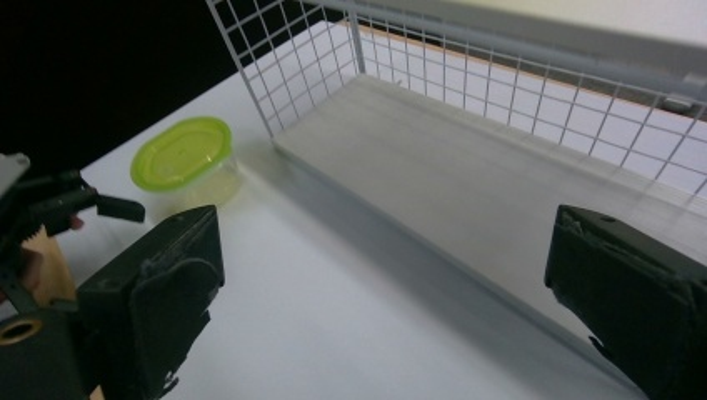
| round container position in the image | (182, 157) |
